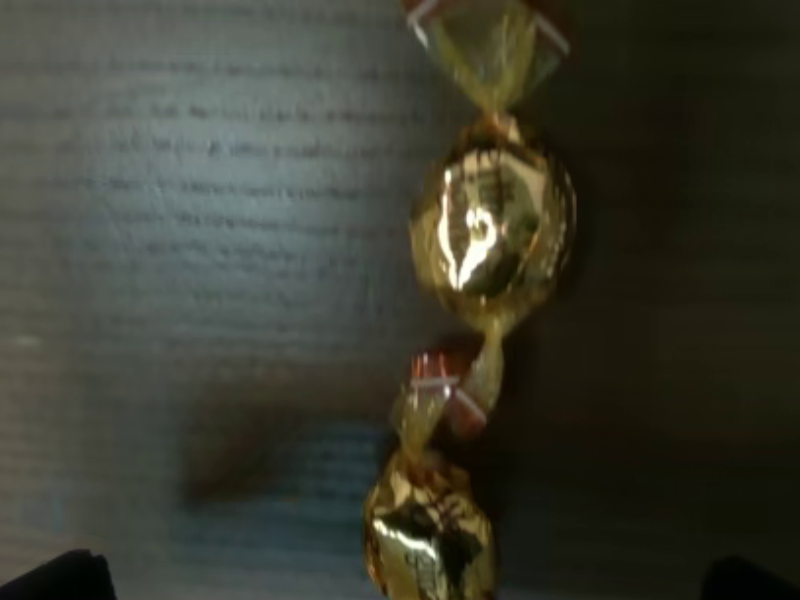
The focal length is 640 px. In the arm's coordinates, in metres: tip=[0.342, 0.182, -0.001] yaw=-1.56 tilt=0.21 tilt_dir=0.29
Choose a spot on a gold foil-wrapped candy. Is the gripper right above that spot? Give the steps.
Gold foil-wrapped candy: pixel (426, 522)
Spot straight below the gripper: (421, 556)
Error right in the image ≈ 0.001 m
Error up in the image ≈ 0.007 m
Image right, in the arm's axes = (cos(yaw), sin(yaw)) = (cos(-1.56), sin(-1.56)) = (0.011, -1.000)
Image up, in the arm's axes = (-sin(yaw), cos(yaw)) = (1.000, 0.011)
Move = error right × image right + error up × image up = 0.001 × (0.011, -1.000) + 0.007 × (1.000, 0.011) = (0.007, -0.001) m
New position = tip + move = (0.342, 0.182) + (0.007, -0.001) = (0.349, 0.181) m
Length of the move = √(0.007² + (-0.001)²) = 0.007 m
Lined up (within 0.02 m)? 0.007 < 0.02, so yes
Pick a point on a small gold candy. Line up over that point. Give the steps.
Small gold candy: pixel (495, 206)
Spot straight below the gripper: (421, 556)
Error right in the image ≈ 0.009 m
Error up in the image ≈ 0.053 m
Image right, in the arm's axes = (cos(yaw), sin(yaw)) = (cos(-1.56), sin(-1.56)) = (0.011, -1.000)
Image up, in the arm's axes = (-sin(yaw), cos(yaw)) = (1.000, 0.011)
Move = error right × image right + error up × image up = 0.009 × (0.011, -1.000) + 0.053 × (1.000, 0.011) = (0.053, -0.008) m
New position = tip + move = (0.342, 0.182) + (0.053, -0.008) = (0.395, 0.174) m
Length of the move = √(0.053² + (-0.008)²) = 0.054 m
Lined up before the move (within 0.02 m)? 0.054 ≥ 0.02, so no
